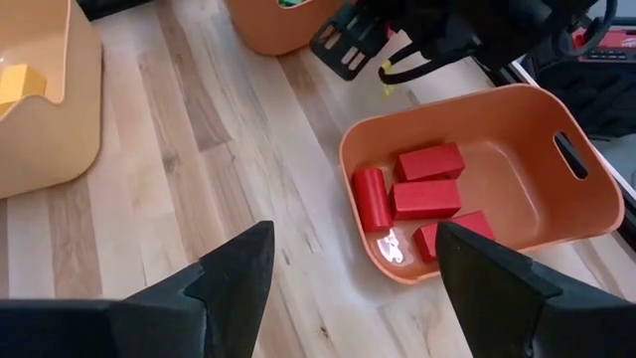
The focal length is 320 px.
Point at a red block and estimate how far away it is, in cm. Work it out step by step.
Position in the image: (435, 162)
Edge pixels: (396, 164), (463, 160)
Apparent size = sqrt((463 - 396)**2 + (164 - 160)**2) = 67 px
Actual size ~ 6.7 cm
Distance from the camera = focal length * actual size / apparent size = 320 * 6.7 / 67 = 32.0 cm
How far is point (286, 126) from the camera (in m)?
0.383
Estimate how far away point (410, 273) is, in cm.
30.4
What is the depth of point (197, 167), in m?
0.369
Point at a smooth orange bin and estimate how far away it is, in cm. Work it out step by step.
Position in the image: (547, 208)
Edge pixels: (459, 97), (495, 235)
Apparent size = sqrt((495 - 459)**2 + (235 - 97)**2) = 143 px
Actual size ~ 13.9 cm
Distance from the camera = focal length * actual size / apparent size = 320 * 13.9 / 143 = 31.1 cm
